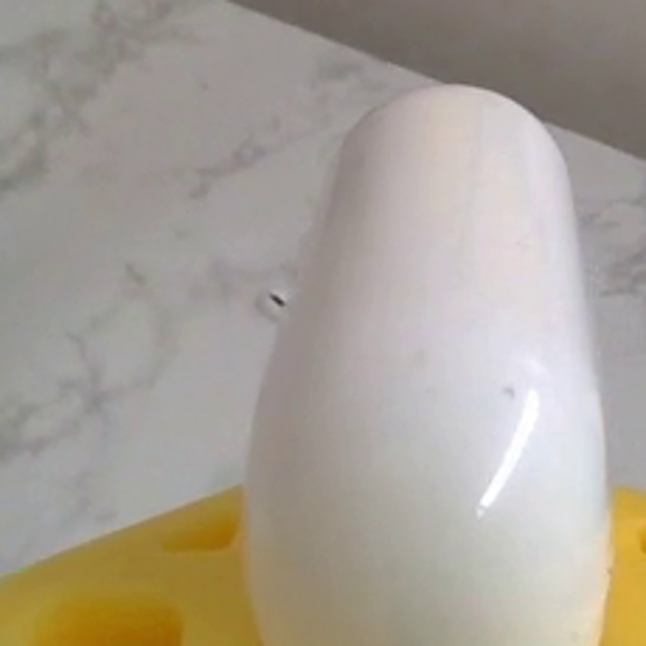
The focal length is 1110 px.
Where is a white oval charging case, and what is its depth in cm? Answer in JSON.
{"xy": [433, 467], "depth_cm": 5.5}
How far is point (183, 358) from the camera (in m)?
0.502
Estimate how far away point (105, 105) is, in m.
0.643
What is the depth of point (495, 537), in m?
0.054
